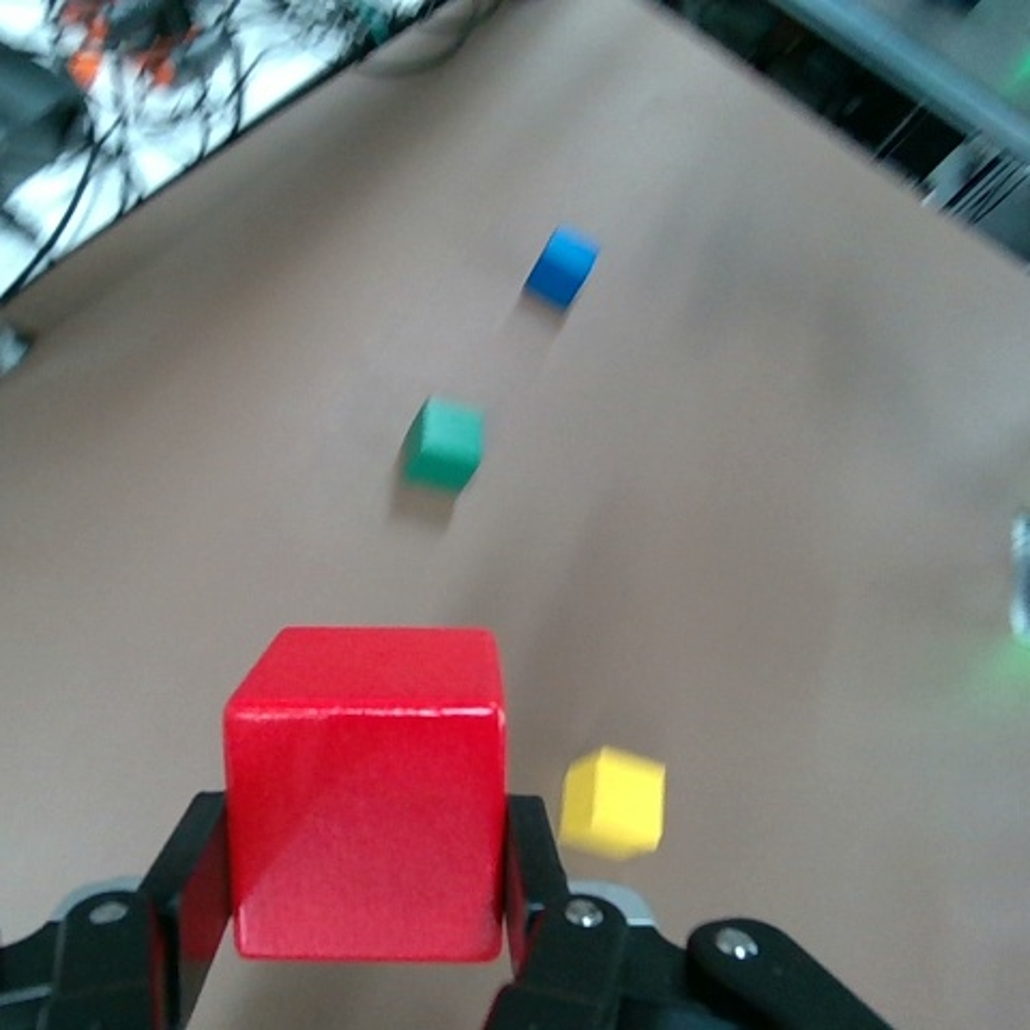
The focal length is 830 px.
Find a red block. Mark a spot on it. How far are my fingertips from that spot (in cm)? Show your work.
Where the fingertips would meet: pixel (366, 838), depth ≈ 16.4 cm
Red block: pixel (365, 784), depth ≈ 14.2 cm
Ahead = object depth - fingertip depth = 14.2 - 16.4 = -2.2 cm
Right of the fingertips ≈ 0.1 cm
Down from the fingertips ≈ -1.8 cm
Total distance = √(ahead² + right² + down²) = √((-2.2)² + 0.1² + (-1.8)²) = 2.8 cm
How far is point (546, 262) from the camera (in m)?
0.829
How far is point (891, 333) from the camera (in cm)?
108.1
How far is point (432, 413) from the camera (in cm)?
66.8
